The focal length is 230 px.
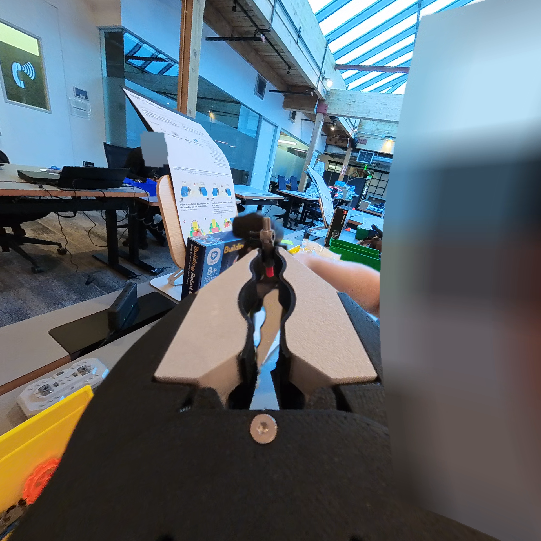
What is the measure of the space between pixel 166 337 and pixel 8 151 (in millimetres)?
4772

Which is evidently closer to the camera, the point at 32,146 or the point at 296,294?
the point at 296,294

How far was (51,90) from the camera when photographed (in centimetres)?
315.1

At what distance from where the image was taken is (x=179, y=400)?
0.059 meters

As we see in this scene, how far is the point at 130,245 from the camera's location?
85.26 inches

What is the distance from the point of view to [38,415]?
0.254 m

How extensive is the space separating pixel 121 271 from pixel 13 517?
6.768 feet

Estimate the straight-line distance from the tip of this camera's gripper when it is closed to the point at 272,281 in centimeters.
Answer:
14.4

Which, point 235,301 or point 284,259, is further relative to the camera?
point 284,259

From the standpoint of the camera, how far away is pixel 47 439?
0.876 ft

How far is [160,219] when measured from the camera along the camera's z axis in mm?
3408

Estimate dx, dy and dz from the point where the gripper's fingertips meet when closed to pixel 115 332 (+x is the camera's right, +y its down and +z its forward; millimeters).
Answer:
(-350, 155, 362)

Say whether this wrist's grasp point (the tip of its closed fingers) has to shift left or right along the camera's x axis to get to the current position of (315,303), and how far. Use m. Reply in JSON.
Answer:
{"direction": "right", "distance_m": 0.018}

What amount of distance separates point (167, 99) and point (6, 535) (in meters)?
5.200

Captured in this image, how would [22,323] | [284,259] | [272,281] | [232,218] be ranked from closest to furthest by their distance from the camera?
[284,259] → [272,281] → [22,323] → [232,218]

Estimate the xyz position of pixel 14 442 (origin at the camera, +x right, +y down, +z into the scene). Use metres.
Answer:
(-0.270, 0.182, 0.240)

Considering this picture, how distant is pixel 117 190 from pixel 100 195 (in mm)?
141

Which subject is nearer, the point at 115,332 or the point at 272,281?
the point at 272,281

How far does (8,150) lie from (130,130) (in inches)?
61.33

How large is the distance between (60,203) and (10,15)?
11.138 feet

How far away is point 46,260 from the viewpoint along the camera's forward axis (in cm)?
195.0

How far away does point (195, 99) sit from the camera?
9.757 ft

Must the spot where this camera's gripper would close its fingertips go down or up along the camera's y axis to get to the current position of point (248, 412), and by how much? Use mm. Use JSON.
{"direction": "down", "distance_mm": 47}

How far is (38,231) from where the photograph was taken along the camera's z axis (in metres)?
2.404

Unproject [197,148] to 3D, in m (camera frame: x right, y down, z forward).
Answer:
(-0.206, -0.346, 0.641)

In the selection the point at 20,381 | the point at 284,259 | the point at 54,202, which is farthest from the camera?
the point at 54,202

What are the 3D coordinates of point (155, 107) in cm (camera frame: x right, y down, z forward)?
(-29.8, -42.1, 58.6)
